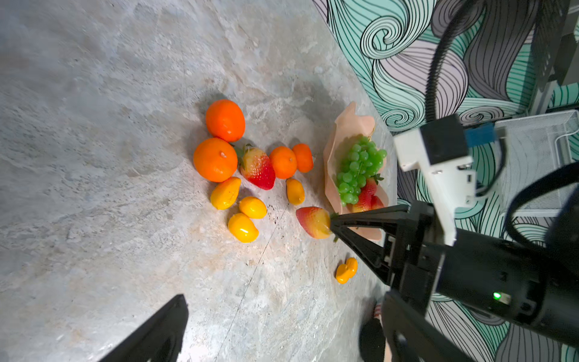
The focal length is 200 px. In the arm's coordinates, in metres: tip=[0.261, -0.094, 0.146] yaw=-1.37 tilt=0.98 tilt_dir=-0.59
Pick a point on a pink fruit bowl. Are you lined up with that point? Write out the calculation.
Pink fruit bowl: at (352, 126)
Going straight down, the gripper lands at: (172, 263)
Error right in the picture ≈ 0.313 m
Error up in the picture ≈ 0.216 m
Picture right, in the arm's axes = (cos(yaw), sin(yaw)) = (cos(-1.37), sin(-1.37)) = (0.199, -0.980)
Picture up, in the arm's axes = (-sin(yaw), cos(yaw)) = (0.980, 0.199)
Move = error right × picture right + error up × picture up = 0.313 × (0.199, -0.980) + 0.216 × (0.980, 0.199) = (0.274, -0.264) m
Target = tip + move = (0.261, -0.094) + (0.274, -0.264) = (0.535, -0.358) m
Distance to move = √(0.274² + (-0.264)²) = 0.380 m
Lined up (within 0.02 m)? 0.380 ≥ 0.02, so no
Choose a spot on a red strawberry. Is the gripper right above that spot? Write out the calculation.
Red strawberry: at (312, 216)
Going straight down, the gripper lands at: (172, 263)
Error right in the picture ≈ 0.129 m
Error up in the picture ≈ 0.040 m
Picture right, in the arm's axes = (cos(yaw), sin(yaw)) = (cos(-1.37), sin(-1.37)) = (0.199, -0.980)
Picture up, in the arm's axes = (-sin(yaw), cos(yaw)) = (0.980, 0.199)
Move = error right × picture right + error up × picture up = 0.129 × (0.199, -0.980) + 0.040 × (0.980, 0.199) = (0.065, -0.118) m
Target = tip + move = (0.261, -0.094) + (0.065, -0.118) = (0.326, -0.212) m
Distance to move = √(0.065² + (-0.118)²) = 0.135 m
Lined up (within 0.02 m)? 0.135 ≥ 0.02, so no
